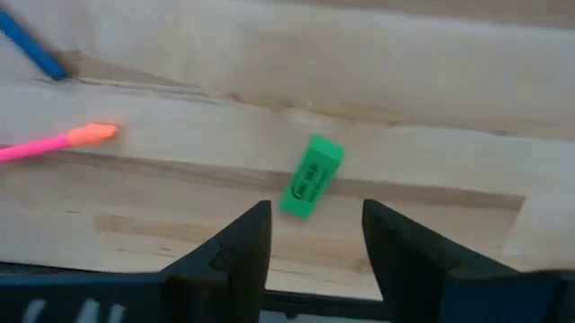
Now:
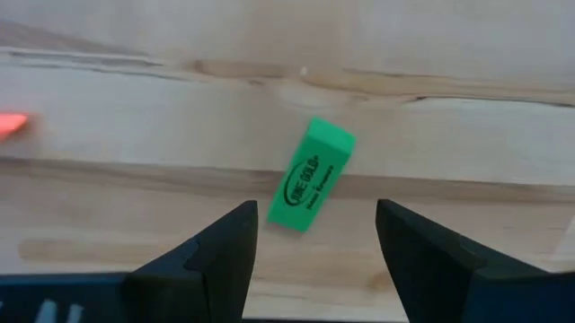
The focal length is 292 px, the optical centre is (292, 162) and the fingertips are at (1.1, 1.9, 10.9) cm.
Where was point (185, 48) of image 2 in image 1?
[228, 84]
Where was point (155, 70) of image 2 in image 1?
[206, 98]
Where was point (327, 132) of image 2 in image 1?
[325, 146]
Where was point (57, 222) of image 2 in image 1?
[128, 204]
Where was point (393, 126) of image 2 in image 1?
[374, 144]
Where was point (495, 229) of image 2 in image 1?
[457, 225]
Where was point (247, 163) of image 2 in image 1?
[266, 166]
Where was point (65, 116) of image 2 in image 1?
[142, 127]
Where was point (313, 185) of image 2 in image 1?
[313, 184]
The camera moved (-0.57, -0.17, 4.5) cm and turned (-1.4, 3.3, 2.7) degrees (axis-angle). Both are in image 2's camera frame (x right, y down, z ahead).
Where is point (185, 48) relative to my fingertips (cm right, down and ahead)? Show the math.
Same point in image 1: (228, 84)
Lens distortion: small
With the camera's turn undone = (228, 84) rotated by (1.4, -3.3, -2.7) degrees = (206, 79)
Disparity in y = 79 − 48 = 31 px
Pixels from centre = 79 − 162 = -83 px
Depth = (focal length × move down − pixels from centre × move ahead) / disparity = (292 × (-0.17) − (-83) × 4.5) / 31 = (-49.64 − (-373.5)) / 31 = 323.86 / 31 = 10.4 cm
Right of the camera = (x − centre x) × depth / focal length = (185 − 292) × 10.4 / 292 = -3.8 cm
Down from the camera = (y − centre y) × depth / focal length = (48 − 162) × 10.4 / 292 = -4.1 cm
Offset = (right, down, depth) − fingertips = (-3.8, -4.1, 10.4) − (1.1, 1.9, 10.9) = (-4.9, -6.0, -0.5) cm
Is that point where the fingertips would close? no
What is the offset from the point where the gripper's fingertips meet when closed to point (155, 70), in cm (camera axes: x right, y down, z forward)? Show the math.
Same point in image 1: (206, 98)
Lens distortion: small
With the camera's turn undone = (206, 98) rotated by (1.4, -3.3, -2.7) degrees = (184, 94)
Disparity in x = 184 − 155 = 29 px
Pixels from centre = 184 − 292 = -108 px
Depth = (focal length × move right − pixels from centre × move ahead) / disparity = (292 × (-0.57) − (-108) × 4.5) / 29 = (-166.44 − (-486)) / 29 = 319.56 / 29 = 11.0 cm
Right of the camera = (x − centre x) × depth / focal length = (155 − 292) × 11.0 / 292 = -5.2 cm
Down from the camera = (y − centre y) × depth / focal length = (70 − 162) × 11.0 / 292 = -3.5 cm
Offset = (right, down, depth) − fingertips = (-5.2, -3.5, 11.0) − (1.1, 1.9, 10.9) = (-6.3, -5.4, 0.1) cm
Is that point where the fingertips would close? no
